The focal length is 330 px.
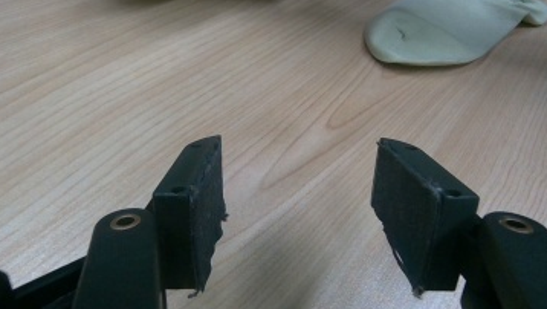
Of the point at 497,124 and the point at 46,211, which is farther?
the point at 497,124

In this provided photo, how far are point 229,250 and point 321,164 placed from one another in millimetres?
57

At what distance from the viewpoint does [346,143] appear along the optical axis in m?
0.162

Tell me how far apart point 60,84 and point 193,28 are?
0.268 ft

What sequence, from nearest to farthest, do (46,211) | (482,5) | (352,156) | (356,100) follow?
(46,211), (352,156), (356,100), (482,5)

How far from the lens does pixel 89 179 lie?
132mm

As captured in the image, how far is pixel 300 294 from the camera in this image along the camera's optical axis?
4.55 inches

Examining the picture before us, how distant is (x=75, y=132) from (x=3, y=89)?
46 millimetres

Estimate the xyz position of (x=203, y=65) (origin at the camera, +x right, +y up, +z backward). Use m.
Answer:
(-0.038, 0.049, -0.183)

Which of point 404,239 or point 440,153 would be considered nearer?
point 404,239

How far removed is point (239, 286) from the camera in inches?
4.51

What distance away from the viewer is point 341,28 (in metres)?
0.224

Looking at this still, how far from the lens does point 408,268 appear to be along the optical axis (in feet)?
0.271

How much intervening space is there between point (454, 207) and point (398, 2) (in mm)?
230

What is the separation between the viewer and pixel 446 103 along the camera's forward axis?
7.51 inches

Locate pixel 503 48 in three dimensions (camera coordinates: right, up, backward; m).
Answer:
(0.165, 0.076, -0.237)

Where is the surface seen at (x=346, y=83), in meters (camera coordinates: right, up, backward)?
(0.041, 0.041, -0.189)

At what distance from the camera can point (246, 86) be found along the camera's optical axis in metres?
0.177

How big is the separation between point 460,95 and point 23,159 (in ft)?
0.738

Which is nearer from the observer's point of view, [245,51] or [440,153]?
[440,153]

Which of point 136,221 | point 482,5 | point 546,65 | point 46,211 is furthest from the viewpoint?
point 482,5

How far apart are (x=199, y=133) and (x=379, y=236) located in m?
0.090

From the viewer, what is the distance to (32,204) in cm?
12.2
